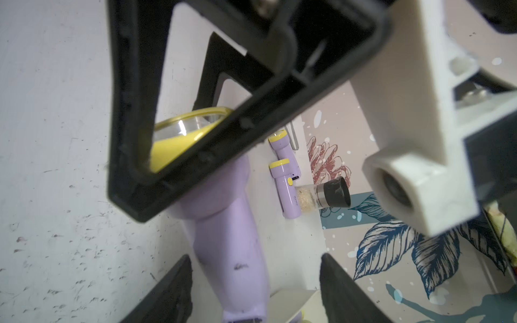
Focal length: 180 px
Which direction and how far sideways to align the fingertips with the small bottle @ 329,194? right: 14.7 centimeters
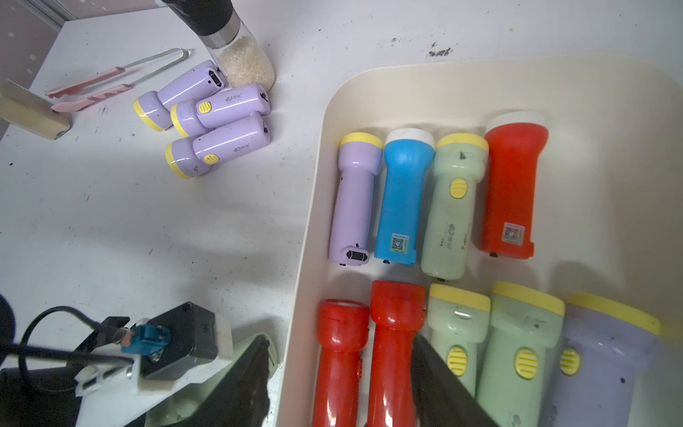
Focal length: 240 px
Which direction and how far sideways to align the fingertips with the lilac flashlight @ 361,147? right: 1.9 centimeters
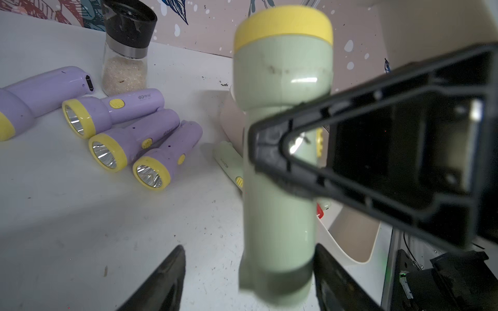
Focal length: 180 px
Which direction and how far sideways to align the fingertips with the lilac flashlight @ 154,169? left: 11.0 centimeters
